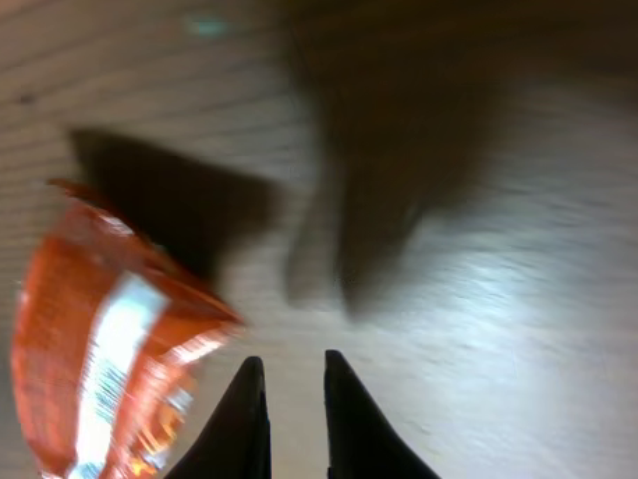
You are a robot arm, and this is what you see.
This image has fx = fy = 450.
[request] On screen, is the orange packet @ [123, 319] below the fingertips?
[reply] no
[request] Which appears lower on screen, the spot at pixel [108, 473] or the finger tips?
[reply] the spot at pixel [108, 473]
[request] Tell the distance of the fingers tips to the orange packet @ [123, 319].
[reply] 3.6 cm
